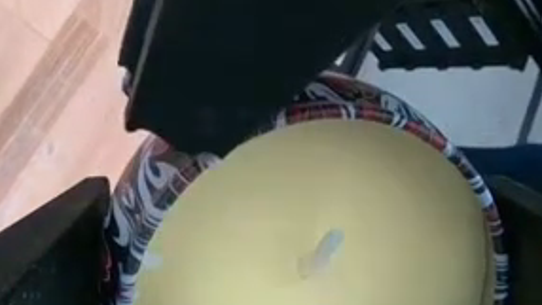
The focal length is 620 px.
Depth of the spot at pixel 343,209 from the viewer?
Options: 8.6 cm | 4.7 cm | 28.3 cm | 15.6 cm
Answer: 8.6 cm
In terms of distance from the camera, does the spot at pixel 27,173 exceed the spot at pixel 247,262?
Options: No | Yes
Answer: Yes
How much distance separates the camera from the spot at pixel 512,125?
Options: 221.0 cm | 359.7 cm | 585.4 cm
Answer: 221.0 cm
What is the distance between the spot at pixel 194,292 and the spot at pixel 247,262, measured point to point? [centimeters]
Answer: 0.8 cm
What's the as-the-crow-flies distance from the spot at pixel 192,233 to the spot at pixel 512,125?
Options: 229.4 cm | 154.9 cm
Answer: 229.4 cm
